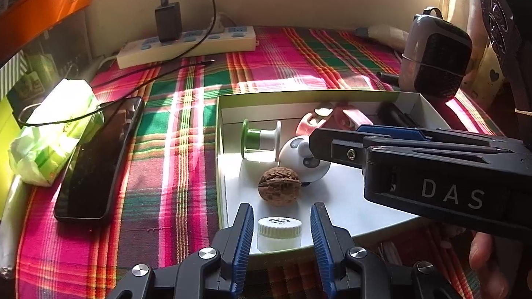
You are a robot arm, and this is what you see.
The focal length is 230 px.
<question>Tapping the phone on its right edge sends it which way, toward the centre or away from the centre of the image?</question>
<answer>away from the centre</answer>
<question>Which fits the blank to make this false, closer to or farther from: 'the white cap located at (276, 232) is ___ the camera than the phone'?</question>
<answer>farther from</answer>
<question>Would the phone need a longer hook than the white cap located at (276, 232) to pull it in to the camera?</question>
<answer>yes</answer>
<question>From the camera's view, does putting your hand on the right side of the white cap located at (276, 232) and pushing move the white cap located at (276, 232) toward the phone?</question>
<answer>yes</answer>
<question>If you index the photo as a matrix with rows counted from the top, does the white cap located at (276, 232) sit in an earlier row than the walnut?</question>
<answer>no</answer>
